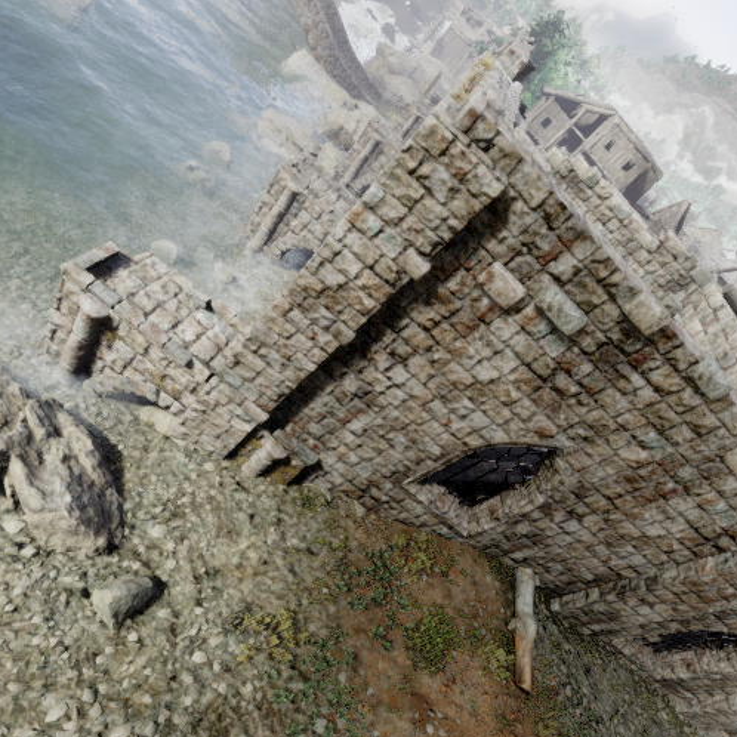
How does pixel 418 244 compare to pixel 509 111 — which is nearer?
pixel 418 244

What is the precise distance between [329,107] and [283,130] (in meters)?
9.86

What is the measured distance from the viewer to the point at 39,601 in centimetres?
776

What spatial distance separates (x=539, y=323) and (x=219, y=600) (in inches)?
295

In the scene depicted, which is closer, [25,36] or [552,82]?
[25,36]

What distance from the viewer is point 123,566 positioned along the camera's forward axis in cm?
859

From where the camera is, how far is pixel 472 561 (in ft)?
34.6

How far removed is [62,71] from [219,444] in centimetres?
1880

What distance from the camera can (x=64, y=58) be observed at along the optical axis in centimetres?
2104

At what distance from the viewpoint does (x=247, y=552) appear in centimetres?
951

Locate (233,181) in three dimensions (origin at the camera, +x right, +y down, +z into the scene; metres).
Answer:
(-5.91, -8.16, 21.85)

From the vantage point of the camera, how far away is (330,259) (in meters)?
7.45

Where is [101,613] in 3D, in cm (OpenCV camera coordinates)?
(-443, 409, 782)

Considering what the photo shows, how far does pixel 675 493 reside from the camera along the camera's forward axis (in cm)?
841

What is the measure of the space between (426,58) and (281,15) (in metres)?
26.7

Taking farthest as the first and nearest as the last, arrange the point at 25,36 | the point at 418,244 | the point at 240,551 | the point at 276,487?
the point at 25,36 → the point at 276,487 → the point at 240,551 → the point at 418,244

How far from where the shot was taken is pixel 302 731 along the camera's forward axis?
7.41 m

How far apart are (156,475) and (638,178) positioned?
48.0 meters

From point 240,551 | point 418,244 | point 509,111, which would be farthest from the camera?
point 240,551

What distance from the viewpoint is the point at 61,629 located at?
7.58 metres

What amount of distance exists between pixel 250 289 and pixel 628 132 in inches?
1502

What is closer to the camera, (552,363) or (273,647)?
(552,363)

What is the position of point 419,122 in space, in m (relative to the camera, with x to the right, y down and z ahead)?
(3.41, -15.91, 31.92)
